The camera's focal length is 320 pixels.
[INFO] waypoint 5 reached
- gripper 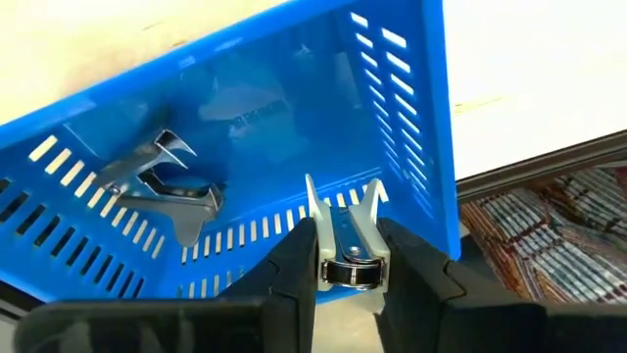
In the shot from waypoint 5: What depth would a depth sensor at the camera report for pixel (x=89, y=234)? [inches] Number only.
5.6

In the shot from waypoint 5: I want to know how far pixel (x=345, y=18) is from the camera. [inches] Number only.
4.6

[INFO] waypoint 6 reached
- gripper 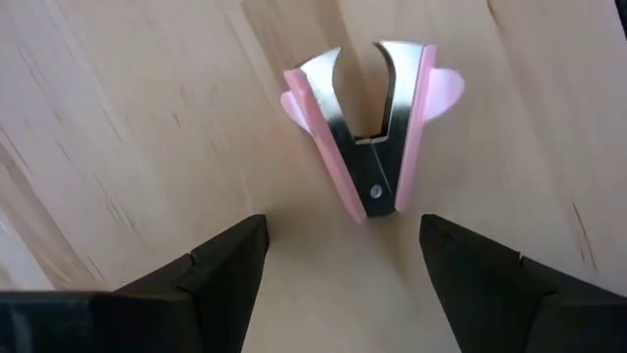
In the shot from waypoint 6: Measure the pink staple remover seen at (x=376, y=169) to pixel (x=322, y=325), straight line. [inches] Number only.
2.4

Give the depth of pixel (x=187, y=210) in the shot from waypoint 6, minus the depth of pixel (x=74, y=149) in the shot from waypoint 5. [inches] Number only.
-1.5

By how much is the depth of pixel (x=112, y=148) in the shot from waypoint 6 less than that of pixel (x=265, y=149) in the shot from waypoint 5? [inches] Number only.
2.3

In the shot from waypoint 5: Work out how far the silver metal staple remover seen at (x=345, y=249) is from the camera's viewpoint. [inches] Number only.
3.4

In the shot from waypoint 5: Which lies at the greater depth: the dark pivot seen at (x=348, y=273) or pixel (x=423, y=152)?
pixel (x=423, y=152)

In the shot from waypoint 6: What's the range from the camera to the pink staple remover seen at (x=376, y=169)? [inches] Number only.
3.7

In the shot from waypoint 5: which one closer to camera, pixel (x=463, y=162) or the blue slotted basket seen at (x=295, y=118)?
blue slotted basket seen at (x=295, y=118)

